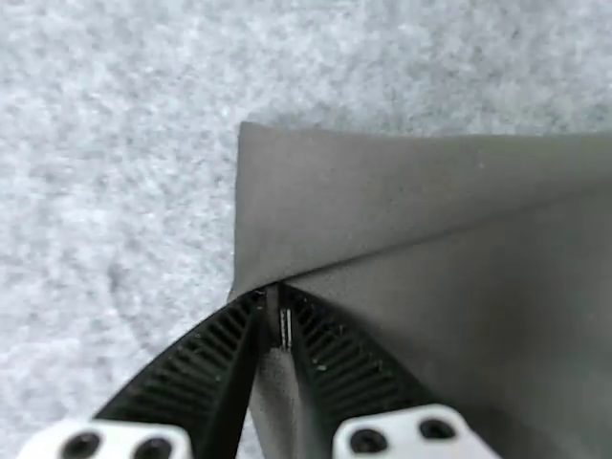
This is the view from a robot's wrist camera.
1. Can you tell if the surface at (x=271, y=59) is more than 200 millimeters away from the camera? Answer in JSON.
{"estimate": false}
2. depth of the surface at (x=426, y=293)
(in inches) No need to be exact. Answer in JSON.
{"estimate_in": 5}
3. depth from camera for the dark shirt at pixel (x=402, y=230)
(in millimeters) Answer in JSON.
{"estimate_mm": 126}
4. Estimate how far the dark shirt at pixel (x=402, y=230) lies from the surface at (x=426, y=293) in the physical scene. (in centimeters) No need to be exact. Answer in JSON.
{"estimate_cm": 2}
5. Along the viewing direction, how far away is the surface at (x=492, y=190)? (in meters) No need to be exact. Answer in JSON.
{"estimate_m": 0.12}
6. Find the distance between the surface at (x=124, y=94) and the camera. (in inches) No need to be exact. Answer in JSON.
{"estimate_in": 5}
